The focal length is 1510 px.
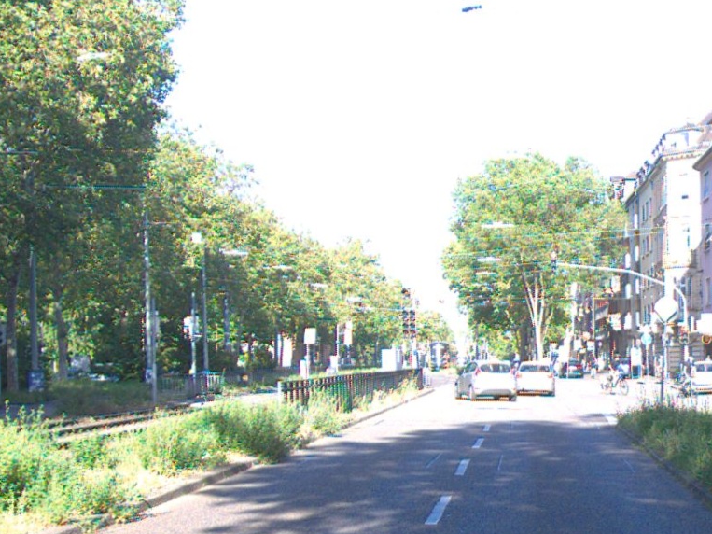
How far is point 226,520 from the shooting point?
14717 millimetres

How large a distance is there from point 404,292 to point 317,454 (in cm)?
4318

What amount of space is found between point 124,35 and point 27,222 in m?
22.8

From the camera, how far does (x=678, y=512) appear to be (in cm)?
1552

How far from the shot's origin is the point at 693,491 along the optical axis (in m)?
18.0

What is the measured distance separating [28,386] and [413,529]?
60308 mm

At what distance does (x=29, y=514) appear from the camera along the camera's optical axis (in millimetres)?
13143

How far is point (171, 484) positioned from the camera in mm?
17438

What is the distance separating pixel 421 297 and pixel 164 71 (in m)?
15.3

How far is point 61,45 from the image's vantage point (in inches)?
1813

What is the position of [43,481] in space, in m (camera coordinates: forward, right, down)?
(13.92, -2.77, 1.84)

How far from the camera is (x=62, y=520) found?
12.9 m

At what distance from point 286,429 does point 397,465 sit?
2713mm

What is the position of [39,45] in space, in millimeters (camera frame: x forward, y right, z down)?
(48194, -9483, -6381)

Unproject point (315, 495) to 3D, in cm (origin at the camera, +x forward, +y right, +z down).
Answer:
(1737, -46, 249)

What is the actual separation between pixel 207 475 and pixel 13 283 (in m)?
52.0

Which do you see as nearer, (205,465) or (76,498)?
(76,498)

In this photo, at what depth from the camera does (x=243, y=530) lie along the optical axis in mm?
13899

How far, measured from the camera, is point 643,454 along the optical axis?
25108 mm
